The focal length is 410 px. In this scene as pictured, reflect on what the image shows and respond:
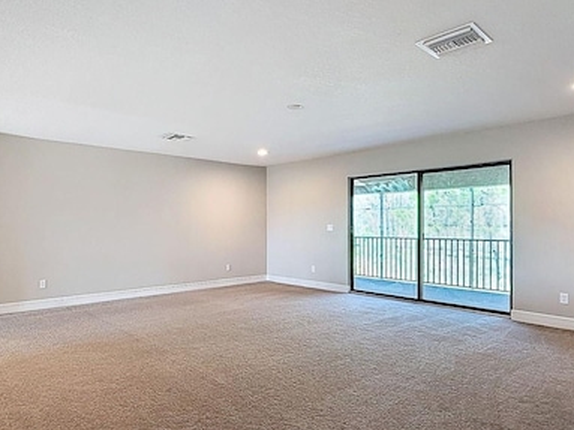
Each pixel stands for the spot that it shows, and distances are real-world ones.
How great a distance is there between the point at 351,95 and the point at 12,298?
534 centimetres

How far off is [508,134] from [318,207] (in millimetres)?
3404

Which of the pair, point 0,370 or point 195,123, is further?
point 195,123

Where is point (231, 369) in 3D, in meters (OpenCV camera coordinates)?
(-0.50, 1.35, 3.52)

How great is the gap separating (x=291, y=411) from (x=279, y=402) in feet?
0.51

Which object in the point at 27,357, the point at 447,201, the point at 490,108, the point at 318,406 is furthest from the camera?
the point at 447,201

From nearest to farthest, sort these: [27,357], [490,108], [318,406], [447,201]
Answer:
1. [318,406]
2. [27,357]
3. [490,108]
4. [447,201]

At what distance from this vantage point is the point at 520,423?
2.75 meters

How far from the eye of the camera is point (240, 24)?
8.85 feet

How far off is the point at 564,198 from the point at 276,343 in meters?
3.94

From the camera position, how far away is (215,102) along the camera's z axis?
4.39m

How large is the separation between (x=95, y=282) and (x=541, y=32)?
635cm

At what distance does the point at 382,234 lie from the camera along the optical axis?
25.9 ft

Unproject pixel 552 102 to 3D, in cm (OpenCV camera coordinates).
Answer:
(278, -119, 487)

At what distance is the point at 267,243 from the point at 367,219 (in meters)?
2.37

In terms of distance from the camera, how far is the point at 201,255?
8.00m

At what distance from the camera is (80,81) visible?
11.8 ft

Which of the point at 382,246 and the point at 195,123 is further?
the point at 382,246

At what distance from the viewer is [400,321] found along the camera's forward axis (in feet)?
18.0

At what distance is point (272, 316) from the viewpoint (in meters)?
5.61

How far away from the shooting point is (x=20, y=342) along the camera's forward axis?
4047 millimetres

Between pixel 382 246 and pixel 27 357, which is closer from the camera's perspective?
pixel 27 357

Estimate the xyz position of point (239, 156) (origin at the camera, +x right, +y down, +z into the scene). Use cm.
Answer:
(-95, -109, 777)
